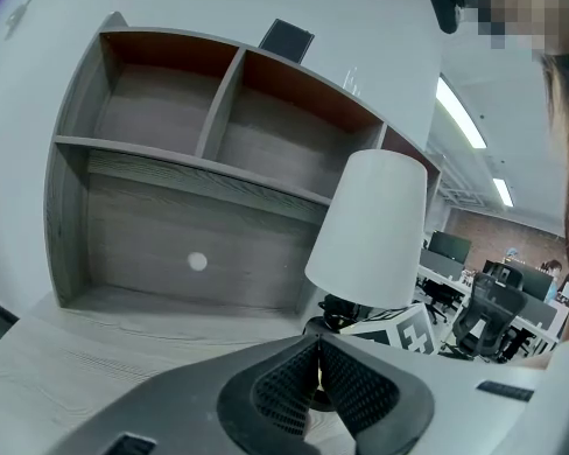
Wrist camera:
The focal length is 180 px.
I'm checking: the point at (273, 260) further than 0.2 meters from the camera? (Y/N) Y
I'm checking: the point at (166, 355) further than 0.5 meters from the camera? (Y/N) N
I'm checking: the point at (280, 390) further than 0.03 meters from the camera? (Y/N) Y
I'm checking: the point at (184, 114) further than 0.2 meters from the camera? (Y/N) Y
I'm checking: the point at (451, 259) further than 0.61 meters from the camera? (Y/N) Y
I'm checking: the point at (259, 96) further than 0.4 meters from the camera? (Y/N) N
